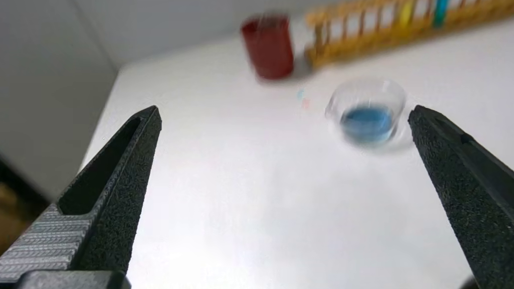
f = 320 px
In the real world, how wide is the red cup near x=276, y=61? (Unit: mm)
70
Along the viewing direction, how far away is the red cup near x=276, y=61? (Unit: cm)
50.9
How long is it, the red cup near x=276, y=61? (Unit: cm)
10.7
